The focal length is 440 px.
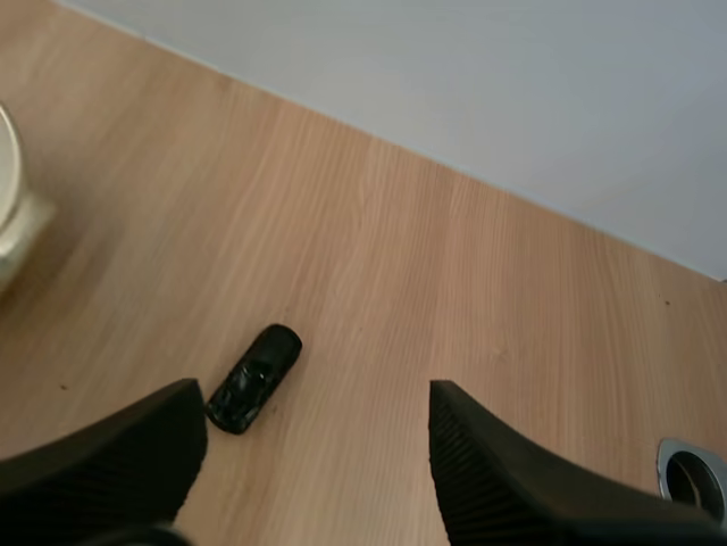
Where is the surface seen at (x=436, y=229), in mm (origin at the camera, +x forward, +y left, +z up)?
(369, -59, 40)

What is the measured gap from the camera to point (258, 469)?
9.75 inches

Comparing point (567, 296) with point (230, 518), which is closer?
point (230, 518)

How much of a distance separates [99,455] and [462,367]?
0.891 feet

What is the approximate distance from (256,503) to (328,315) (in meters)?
0.121

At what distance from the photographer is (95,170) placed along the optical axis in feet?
0.966

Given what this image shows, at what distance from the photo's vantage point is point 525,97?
0.331 m

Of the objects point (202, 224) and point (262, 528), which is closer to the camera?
point (262, 528)

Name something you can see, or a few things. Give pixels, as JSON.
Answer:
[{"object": "metal ring", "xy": [692, 466]}]

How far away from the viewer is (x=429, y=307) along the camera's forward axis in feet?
1.091

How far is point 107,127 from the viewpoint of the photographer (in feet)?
1.020

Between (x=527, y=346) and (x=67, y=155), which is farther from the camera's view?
(x=527, y=346)

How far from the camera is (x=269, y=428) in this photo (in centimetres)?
25.9

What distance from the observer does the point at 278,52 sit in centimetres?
34.3

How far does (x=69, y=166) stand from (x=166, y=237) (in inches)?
3.14

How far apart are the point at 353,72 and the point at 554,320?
0.851 feet

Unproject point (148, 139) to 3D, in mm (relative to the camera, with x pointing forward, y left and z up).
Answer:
(318, 159, 100)

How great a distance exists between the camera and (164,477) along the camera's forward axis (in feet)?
0.325
